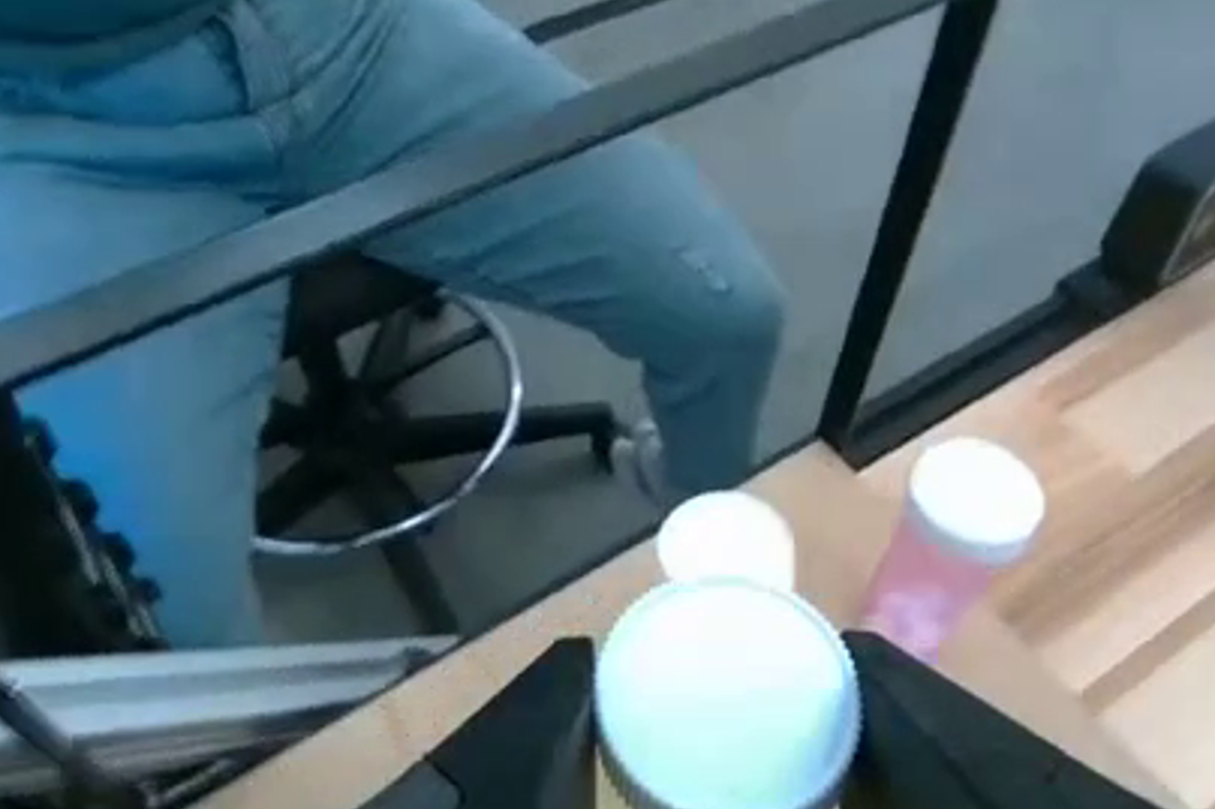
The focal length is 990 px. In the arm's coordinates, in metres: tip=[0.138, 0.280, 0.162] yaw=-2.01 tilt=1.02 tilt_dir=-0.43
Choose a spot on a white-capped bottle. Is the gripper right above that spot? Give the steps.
White-capped bottle: at (726, 708)
Going straight down, the gripper lands at: (708, 682)
Gap right in the picture ≈ 0.001 m
Gap up in the picture ≈ -0.009 m
Picture right, in the arm's axes = (cos(yaw), sin(yaw)) = (cos(-2.01), sin(-2.01)) = (-0.425, -0.905)
Picture up, in the arm's axes = (-sin(yaw), cos(yaw)) = (0.905, -0.425)
Move = gap right × picture right + gap up × picture up = 0.001 × (-0.425, -0.905) + (-0.009) × (0.905, -0.425) = (-0.009, 0.003) m
New position = tip + move = (0.138, 0.280) + (-0.009, 0.003) = (0.129, 0.283) m
Distance to move = √((-0.009)² + 0.003²) = 0.009 m
Lined up (within 0.02 m)? 0.009 < 0.02, so yes
